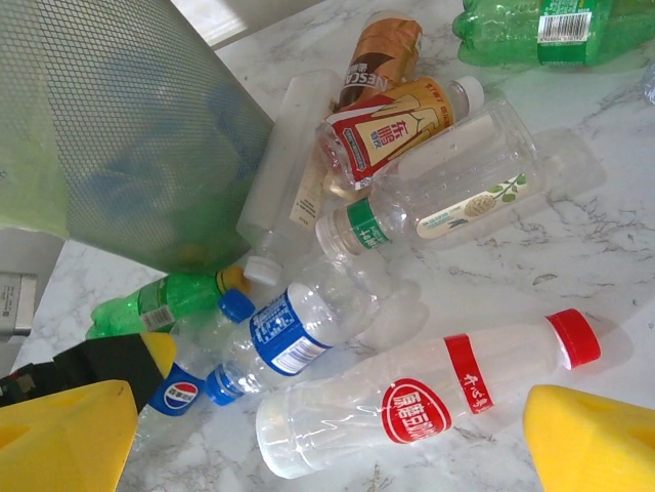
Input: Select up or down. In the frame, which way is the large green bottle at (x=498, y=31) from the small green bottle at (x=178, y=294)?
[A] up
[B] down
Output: [A]
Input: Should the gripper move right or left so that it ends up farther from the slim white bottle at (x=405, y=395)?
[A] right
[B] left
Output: [B]
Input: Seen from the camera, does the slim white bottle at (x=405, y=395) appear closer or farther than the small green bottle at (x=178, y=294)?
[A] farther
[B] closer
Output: [B]
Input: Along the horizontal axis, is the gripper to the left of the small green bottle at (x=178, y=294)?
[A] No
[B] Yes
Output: [A]
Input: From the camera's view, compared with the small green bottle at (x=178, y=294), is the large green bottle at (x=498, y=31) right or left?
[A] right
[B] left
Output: [A]
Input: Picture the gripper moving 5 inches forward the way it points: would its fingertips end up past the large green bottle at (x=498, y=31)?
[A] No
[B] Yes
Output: [A]
